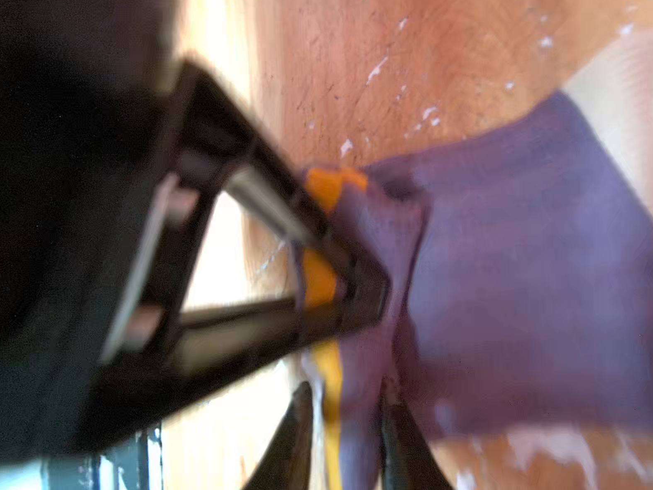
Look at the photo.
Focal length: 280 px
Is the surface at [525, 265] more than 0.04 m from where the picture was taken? yes
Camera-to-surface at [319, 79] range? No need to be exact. Its depth is about 0.12 m.
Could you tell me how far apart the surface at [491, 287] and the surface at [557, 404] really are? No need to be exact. I get 0.04 m.
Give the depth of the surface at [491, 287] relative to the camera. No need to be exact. Maybe 0.09 m.
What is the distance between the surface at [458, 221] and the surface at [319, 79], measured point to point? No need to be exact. Around 0.08 m.
